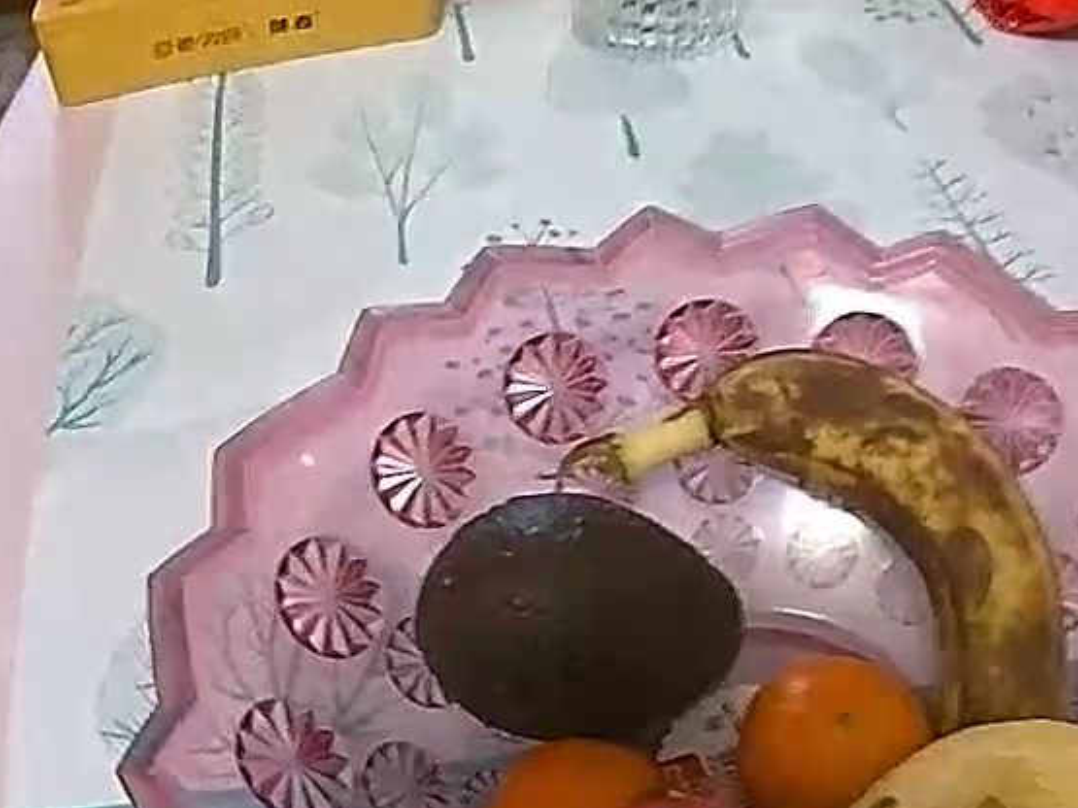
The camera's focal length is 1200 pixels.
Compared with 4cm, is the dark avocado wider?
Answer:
yes
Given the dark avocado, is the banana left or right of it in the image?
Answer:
right
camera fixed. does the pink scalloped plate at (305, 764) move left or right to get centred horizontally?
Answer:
right
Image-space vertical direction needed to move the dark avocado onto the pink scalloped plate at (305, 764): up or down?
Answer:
down
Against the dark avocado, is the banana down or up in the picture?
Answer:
up
